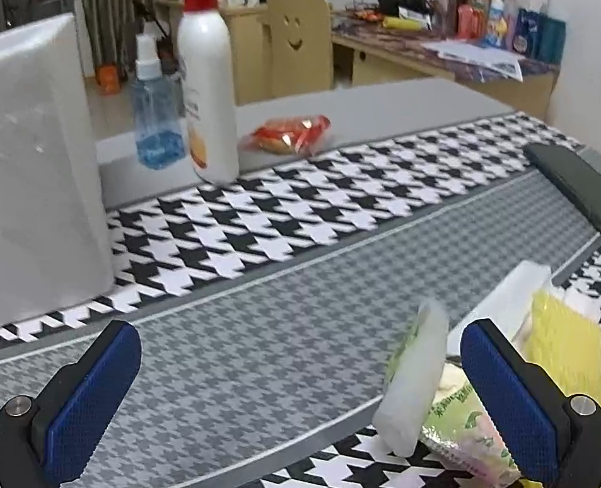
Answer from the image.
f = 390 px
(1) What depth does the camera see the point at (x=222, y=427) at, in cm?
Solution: about 16.8 centimeters
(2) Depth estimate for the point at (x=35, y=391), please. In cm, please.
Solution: about 16.9 centimeters
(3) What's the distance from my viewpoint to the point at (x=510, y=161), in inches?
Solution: about 14.8 inches
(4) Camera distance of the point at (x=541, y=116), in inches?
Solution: about 39.2 inches
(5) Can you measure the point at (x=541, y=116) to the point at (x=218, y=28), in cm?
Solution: about 112.5 centimeters
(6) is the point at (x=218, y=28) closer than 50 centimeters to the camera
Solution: yep
